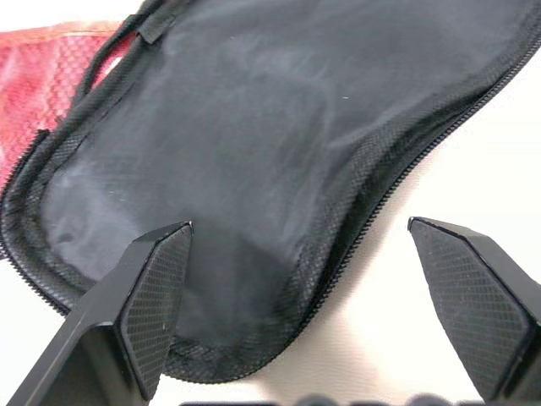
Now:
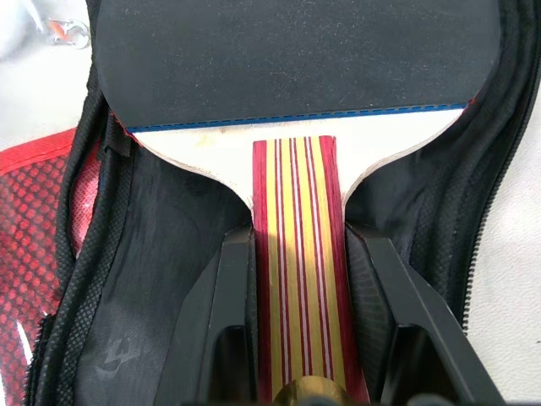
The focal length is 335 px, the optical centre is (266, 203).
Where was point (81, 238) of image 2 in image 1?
[91, 91]
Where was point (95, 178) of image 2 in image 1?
[122, 55]
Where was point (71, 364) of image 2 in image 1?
[49, 171]
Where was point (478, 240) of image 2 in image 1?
hidden
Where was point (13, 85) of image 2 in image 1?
out of view
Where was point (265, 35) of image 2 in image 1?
out of view
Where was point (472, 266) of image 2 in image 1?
hidden
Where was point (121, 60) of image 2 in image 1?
out of view
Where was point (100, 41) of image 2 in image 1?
out of view
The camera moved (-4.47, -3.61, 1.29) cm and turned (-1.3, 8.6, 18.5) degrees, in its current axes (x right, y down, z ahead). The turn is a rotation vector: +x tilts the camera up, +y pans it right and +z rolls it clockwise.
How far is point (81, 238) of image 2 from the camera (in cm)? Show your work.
Same point in image 1: (91, 91)
Lens distortion: small
With the camera's turn undone = (91, 91) rotated by (1.3, -8.6, -18.5) degrees = (-12, 147)
Disparity in x = -12 − 81 = -93 px
Pixels from centre = -12 − 266 = -278 px
Depth = (focal length × move right − pixels from centre × move ahead) / disparity = (335 × (-4.47) − (-278) × 1.29) / (-93) = (-1497.45 − (-358.62)) / (-93) = -1138.83 / (-93) = 12.2 cm
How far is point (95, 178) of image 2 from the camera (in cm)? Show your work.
Same point in image 1: (122, 55)
Lens distortion: small
With the camera's turn undone = (122, 55) rotated by (1.3, -8.6, -18.5) degrees = (10, 99)
Disparity in x = 10 − 95 = -85 px
Pixels from centre = 10 − 266 = -256 px
Depth = (focal length × move right − pixels from centre × move ahead) / disparity = (335 × (-4.47) − (-256) × 1.29) / (-85) = (-1497.45 − (-330.24)) / (-85) = -1167.21 / (-85) = 13.7 cm
